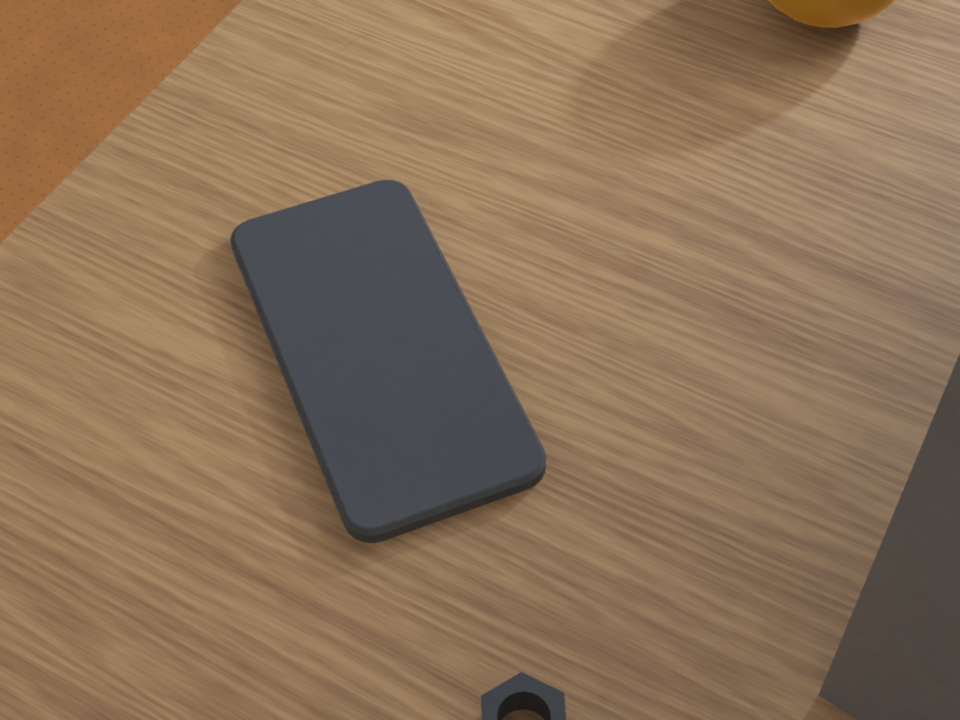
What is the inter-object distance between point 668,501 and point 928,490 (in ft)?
0.510

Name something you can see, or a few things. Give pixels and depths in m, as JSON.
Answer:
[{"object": "phone", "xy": [385, 361], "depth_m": 0.537}]

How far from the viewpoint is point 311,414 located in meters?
0.523

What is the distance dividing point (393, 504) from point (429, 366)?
0.194ft

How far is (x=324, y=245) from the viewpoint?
1.871 feet

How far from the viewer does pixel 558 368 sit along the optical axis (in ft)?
1.785

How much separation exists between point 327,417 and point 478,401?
5.4 centimetres

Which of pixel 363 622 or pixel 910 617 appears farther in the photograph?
pixel 363 622

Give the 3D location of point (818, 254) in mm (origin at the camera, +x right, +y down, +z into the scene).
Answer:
(132, -41, 575)

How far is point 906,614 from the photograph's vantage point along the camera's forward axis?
0.404m

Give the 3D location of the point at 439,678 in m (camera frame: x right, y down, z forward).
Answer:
(-0.013, 0.102, 0.471)

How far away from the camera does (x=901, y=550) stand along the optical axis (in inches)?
15.18

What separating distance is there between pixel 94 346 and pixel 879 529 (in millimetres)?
291

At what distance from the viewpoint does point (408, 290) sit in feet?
1.825

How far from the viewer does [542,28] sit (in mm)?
656

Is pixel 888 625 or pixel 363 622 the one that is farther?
pixel 363 622

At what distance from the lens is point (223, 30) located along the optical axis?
0.658m

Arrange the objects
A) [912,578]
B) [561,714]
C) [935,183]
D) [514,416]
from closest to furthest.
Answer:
[912,578]
[561,714]
[514,416]
[935,183]
